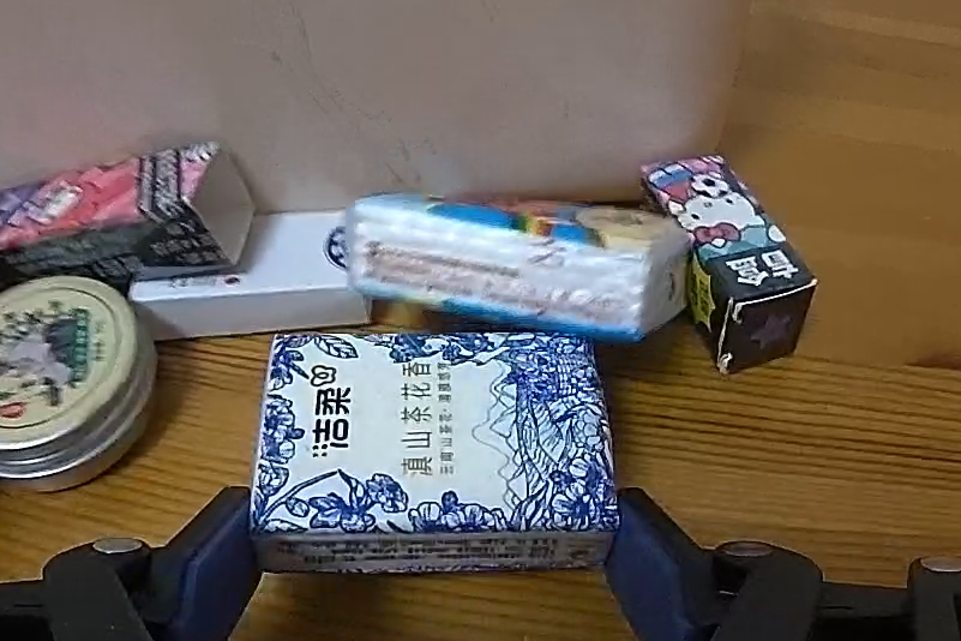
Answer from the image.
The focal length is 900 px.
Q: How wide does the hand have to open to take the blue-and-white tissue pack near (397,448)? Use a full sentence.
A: A grasp on the blue-and-white tissue pack near (397,448) requires a jaw opening of about 55 millimetres.
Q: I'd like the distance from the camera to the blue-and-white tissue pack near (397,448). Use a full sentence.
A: From the viewpoint of this photo, the blue-and-white tissue pack near (397,448) is 136 millimetres away.
